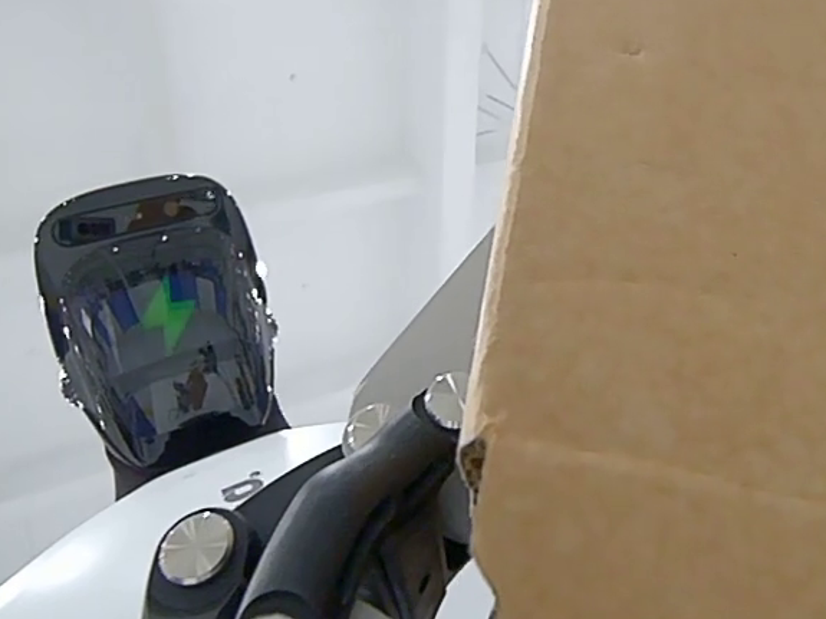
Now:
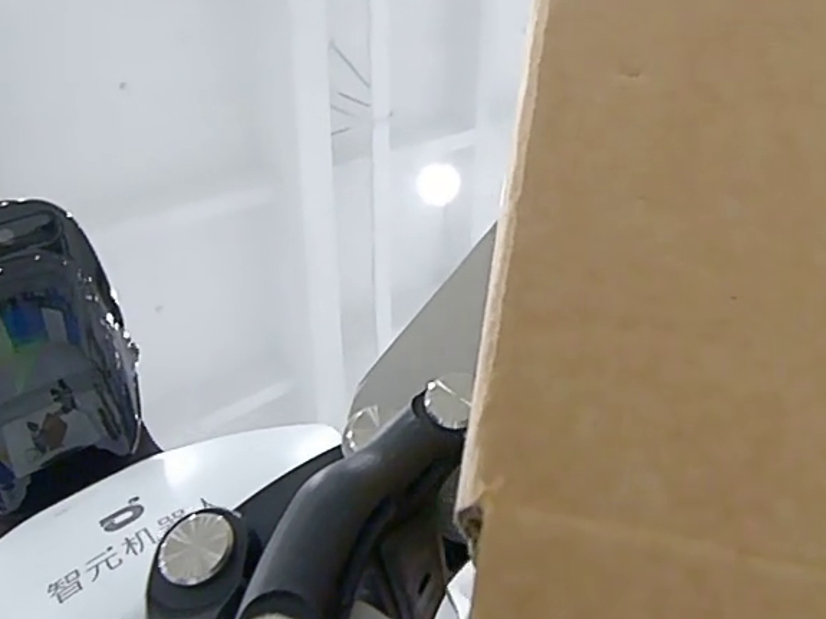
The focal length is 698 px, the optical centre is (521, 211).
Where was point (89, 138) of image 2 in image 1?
[260, 120]
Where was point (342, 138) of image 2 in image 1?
[483, 137]
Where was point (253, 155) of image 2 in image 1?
[401, 147]
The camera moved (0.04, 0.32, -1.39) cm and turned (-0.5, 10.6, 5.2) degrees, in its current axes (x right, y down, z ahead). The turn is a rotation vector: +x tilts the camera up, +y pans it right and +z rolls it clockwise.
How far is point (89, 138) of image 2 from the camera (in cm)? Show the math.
Match in image 1: (260, 120)
Lens distortion: too large to triangulate
Depth ≈ 328.4 cm
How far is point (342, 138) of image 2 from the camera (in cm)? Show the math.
Match in image 1: (483, 137)
Lens distortion: small
Corrected for the turn = (483, 137) rotated by (0.5, -10.6, -5.2) degrees = (344, 138)
Disparity in x = 344 - 342 = 2 px, too small to triangulate
Depth ≈ 394.5 cm
